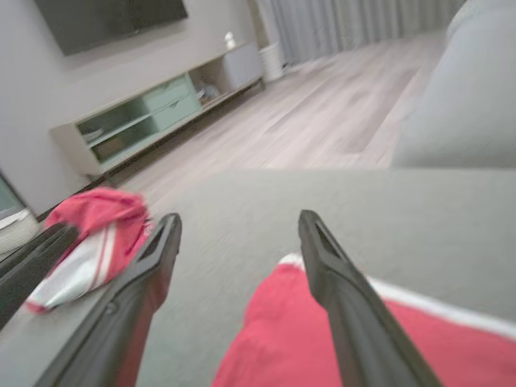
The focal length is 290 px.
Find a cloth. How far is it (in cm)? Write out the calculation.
Position in the image: (108, 212)
Edge pixels: (59, 204), (102, 284)
Span in the image = √((102 − 59)² + (284 − 204)²) = 91 px
Physical span ≈ 12.7 cm
Depth = focal length × physical span / span in the image = 290 × 12.7 / 91 = 40.5 cm
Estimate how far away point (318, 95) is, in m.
2.206
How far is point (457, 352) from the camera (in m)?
0.132
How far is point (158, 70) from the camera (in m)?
2.557
